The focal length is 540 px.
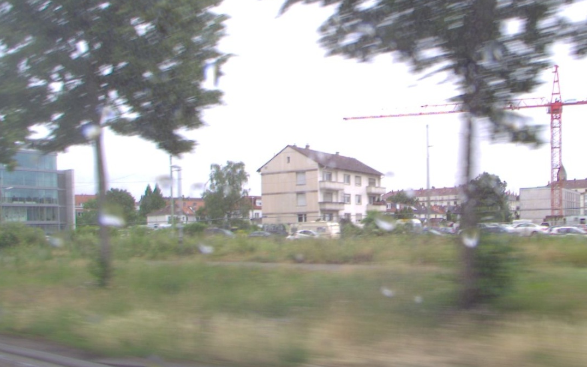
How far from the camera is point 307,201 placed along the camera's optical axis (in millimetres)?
73983

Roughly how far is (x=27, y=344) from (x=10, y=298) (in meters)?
4.96

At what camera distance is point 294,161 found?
248 ft

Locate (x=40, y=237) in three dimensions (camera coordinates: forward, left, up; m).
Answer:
(38.56, 16.84, -3.63)

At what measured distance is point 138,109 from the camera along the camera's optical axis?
43.0 ft

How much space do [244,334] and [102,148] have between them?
28.6ft

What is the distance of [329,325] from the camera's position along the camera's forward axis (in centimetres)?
742

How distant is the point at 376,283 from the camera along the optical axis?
11.9 m

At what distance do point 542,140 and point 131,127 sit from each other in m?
12.2

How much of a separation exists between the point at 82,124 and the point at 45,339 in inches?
300

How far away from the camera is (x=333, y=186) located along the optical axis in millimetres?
74251

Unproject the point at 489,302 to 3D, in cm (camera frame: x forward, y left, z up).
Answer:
(802, -309, -180)

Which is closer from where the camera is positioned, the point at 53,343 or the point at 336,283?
the point at 53,343

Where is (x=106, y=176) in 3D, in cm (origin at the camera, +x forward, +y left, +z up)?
(1444, 466, 11)

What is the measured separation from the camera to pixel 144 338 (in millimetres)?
7463

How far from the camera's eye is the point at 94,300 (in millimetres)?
11124

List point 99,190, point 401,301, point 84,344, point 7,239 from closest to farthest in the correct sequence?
1. point 84,344
2. point 401,301
3. point 99,190
4. point 7,239

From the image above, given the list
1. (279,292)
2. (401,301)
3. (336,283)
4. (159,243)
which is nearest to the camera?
(401,301)

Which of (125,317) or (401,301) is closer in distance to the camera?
(125,317)

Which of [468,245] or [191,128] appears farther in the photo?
[191,128]

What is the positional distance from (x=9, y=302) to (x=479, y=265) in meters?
8.94

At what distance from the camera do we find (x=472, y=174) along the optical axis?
26.8 ft

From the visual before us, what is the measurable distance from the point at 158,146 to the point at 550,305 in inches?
446
